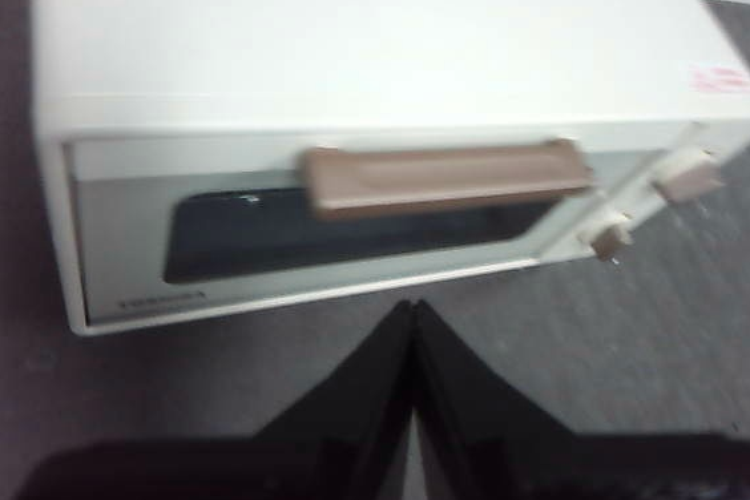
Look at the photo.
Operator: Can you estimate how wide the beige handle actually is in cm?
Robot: 2.5 cm
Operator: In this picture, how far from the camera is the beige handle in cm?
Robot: 22.5 cm
